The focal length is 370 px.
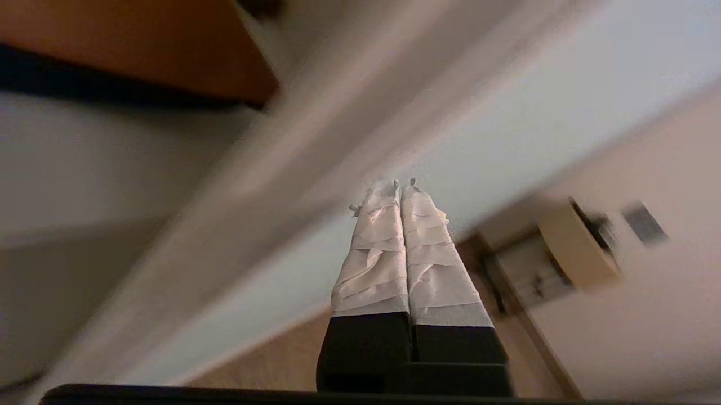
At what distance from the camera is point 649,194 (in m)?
1.832

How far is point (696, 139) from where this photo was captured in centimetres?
170.3

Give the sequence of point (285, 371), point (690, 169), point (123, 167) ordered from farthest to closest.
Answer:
1. point (690, 169)
2. point (285, 371)
3. point (123, 167)

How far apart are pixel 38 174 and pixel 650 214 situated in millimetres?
2323

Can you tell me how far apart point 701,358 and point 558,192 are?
1.042 m

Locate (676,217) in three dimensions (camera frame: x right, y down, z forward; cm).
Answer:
(155.8, 4.8, 178.4)

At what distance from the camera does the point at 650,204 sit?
6.017 feet

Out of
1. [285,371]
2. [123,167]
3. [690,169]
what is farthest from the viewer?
[690,169]

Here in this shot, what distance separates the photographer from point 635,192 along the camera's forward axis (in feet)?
6.113

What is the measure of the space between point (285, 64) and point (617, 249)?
204.1 centimetres

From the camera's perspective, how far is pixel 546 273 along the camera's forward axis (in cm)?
215.0

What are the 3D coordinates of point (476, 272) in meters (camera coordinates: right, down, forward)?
(0.724, 0.400, 2.261)

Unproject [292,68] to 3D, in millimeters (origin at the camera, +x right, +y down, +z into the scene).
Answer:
(-118, -246, 651)

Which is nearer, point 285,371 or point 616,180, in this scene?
point 285,371

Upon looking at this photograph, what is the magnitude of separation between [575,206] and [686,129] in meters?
0.581

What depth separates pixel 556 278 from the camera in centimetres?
210.8

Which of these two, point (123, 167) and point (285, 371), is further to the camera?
point (285, 371)

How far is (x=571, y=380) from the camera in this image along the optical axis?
2.164 metres

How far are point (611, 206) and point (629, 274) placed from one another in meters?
0.374

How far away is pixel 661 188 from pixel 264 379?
2.023 m

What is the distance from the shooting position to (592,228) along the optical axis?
1844 millimetres

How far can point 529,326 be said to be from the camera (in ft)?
7.442
